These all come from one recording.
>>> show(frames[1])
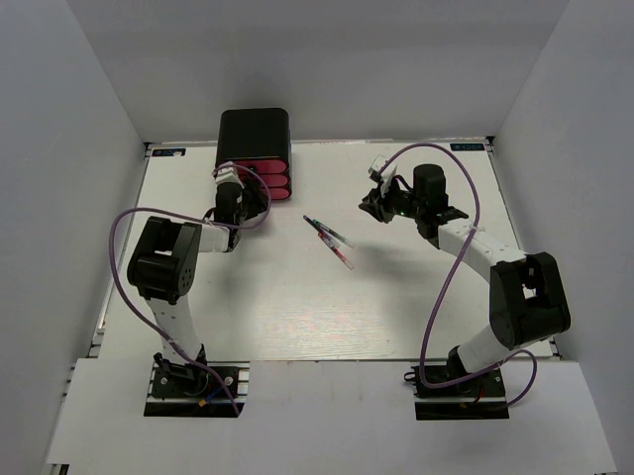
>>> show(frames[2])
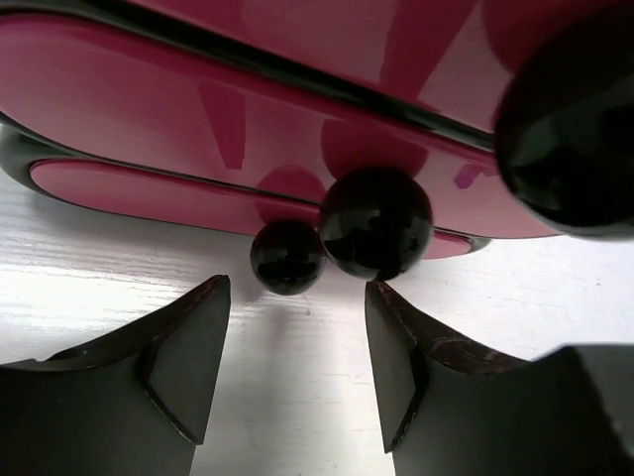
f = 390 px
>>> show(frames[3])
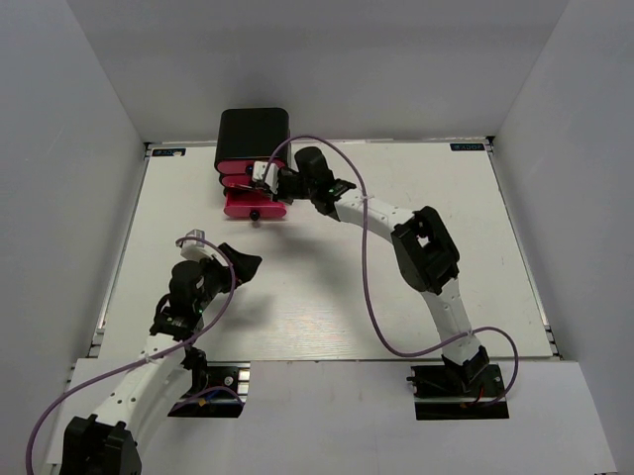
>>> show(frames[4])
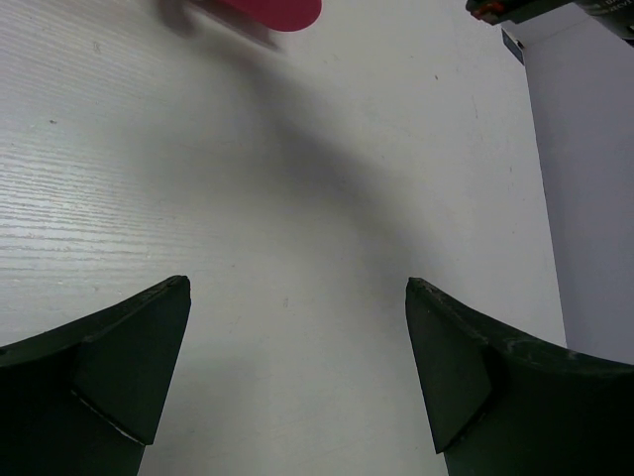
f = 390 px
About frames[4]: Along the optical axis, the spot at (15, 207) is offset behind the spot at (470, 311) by 72 mm.
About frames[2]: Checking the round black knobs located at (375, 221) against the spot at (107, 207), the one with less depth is the round black knobs located at (375, 221).
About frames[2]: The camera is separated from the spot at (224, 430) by 167 mm.
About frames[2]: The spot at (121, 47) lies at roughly 61 mm from the camera.
